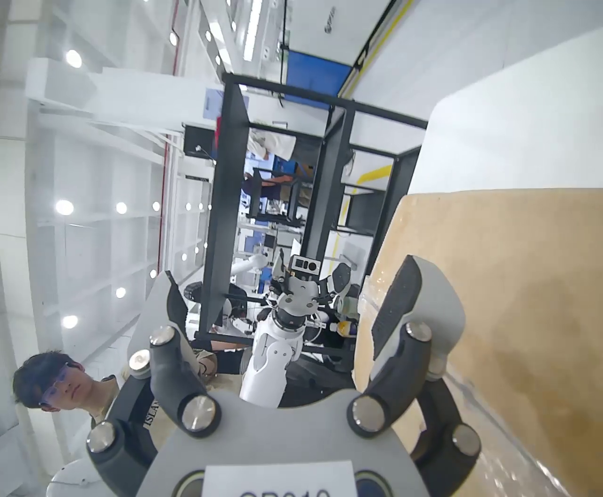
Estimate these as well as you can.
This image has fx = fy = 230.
please estimate depth for pixel (515, 212)
Measure in cm. Leave out the unit. 11.9
farther from camera: pixel (431, 377) or pixel (85, 37)? pixel (85, 37)
Compare the depth of pixel (159, 327) and pixel (90, 225). Which is farther? pixel (90, 225)
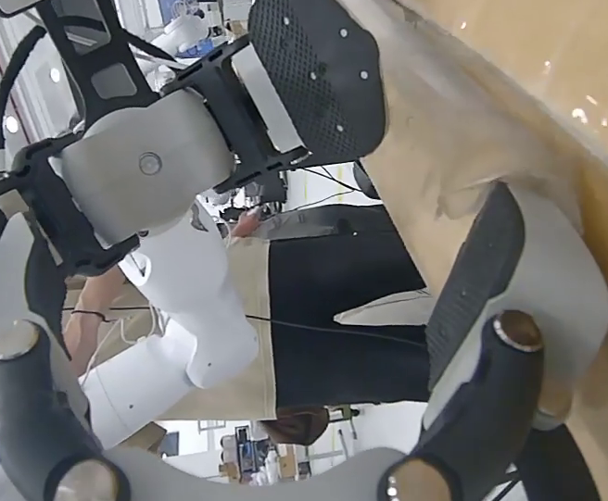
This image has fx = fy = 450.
please estimate depth for pixel (500, 447)
Measure in cm. Leave out the unit. 7.0
farther from camera: pixel (311, 285) or pixel (573, 301)? pixel (311, 285)
Compare the depth of pixel (417, 370) and pixel (34, 194). Which is farther? pixel (417, 370)
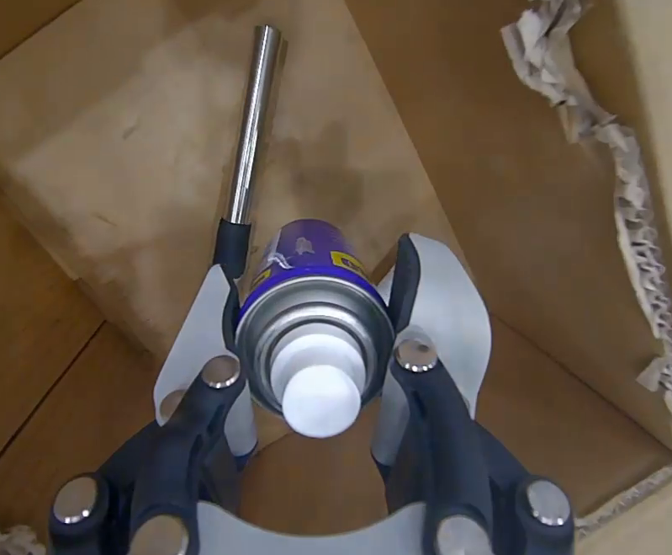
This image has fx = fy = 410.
please estimate depth for pixel (140, 72)
Measure in cm. Leave out the unit. 20.3
farther from camera: pixel (303, 498) or pixel (431, 29)? pixel (303, 498)
Compare the depth of pixel (207, 309) and pixel (359, 220). Which is farther? pixel (359, 220)
